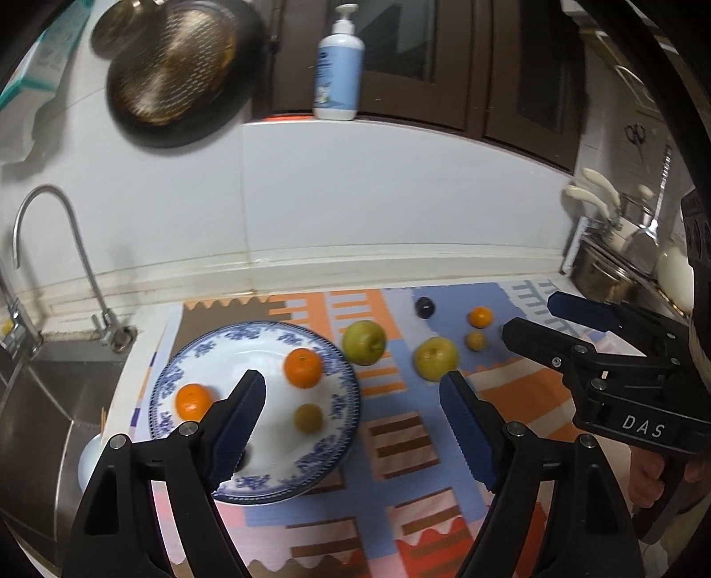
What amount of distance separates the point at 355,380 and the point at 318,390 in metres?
0.038

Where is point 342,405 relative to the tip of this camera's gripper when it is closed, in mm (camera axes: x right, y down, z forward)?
(-9, 62, 114)

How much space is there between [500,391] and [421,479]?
5.74 inches

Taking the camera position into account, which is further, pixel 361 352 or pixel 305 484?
pixel 361 352

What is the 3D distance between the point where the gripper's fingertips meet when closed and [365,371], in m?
0.169

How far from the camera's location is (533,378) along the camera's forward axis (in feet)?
0.946

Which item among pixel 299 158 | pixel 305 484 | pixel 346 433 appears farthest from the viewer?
pixel 299 158

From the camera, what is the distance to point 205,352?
281mm

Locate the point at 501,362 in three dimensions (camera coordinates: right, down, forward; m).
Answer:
(0.193, 0.078, 0.311)

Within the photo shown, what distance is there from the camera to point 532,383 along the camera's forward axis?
281 mm

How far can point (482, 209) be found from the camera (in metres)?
0.426

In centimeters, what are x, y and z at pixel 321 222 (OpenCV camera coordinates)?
(-4.5, -11.3, 38.1)

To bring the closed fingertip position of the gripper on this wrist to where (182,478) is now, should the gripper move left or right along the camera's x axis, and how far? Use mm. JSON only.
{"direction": "left", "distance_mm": 43}

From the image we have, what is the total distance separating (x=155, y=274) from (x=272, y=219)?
208 mm

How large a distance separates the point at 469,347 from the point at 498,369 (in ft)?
0.156

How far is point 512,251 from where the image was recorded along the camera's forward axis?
0.495 meters

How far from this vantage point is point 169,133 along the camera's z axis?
8.85 inches

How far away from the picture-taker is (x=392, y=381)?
0.930 ft

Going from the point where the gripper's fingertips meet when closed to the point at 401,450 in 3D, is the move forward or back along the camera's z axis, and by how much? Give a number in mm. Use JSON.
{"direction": "forward", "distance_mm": 87}

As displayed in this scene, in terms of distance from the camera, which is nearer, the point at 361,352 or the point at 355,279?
the point at 361,352

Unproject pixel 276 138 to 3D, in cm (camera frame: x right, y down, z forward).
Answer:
(-9.6, -20.7, 29.3)

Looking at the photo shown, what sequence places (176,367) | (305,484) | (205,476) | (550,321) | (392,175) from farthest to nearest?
(550,321) > (392,175) > (176,367) > (305,484) > (205,476)

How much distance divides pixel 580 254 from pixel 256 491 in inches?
30.06

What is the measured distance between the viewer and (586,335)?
1.189ft

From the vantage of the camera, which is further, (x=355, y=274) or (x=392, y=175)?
(x=355, y=274)

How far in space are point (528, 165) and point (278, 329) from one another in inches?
20.23

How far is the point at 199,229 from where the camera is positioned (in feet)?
1.101
